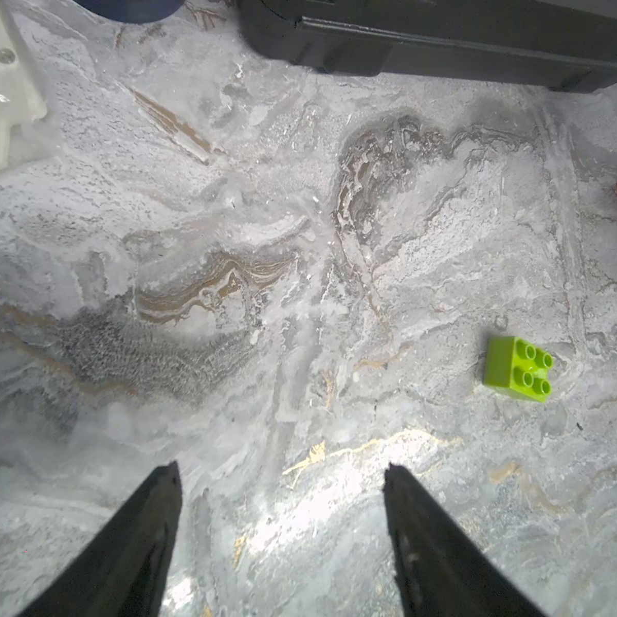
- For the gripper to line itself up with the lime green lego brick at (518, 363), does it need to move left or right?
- Right
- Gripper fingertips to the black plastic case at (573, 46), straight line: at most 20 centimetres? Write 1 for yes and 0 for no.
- 0
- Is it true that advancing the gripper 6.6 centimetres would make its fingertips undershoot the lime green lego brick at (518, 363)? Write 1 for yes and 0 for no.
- 1
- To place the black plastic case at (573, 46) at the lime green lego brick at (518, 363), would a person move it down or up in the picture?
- Down
